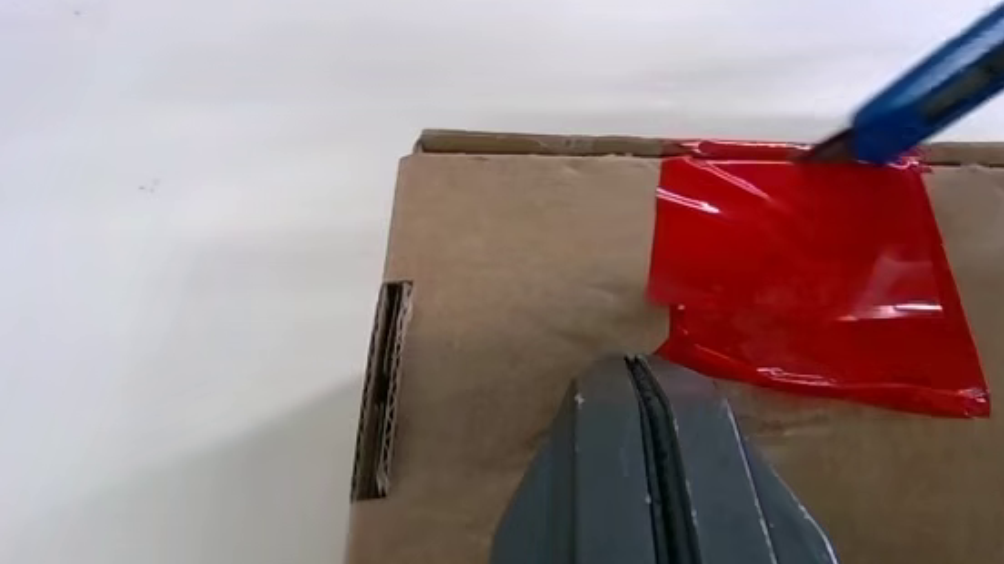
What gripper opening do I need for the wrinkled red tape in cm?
5.1
